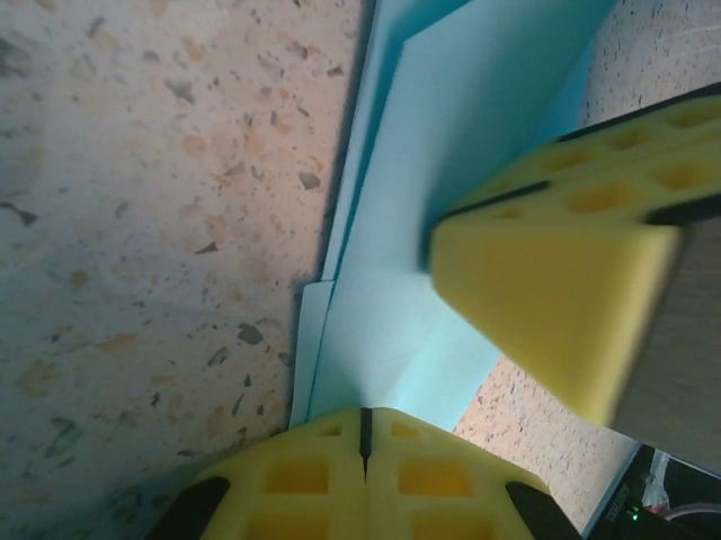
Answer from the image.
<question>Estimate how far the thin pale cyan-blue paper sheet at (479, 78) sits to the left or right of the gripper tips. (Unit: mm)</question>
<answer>right: 22 mm</answer>
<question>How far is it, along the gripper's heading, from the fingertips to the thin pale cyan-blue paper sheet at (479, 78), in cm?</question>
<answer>2.8 cm</answer>
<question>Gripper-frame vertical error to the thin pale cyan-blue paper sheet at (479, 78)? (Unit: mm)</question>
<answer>up: 67 mm</answer>
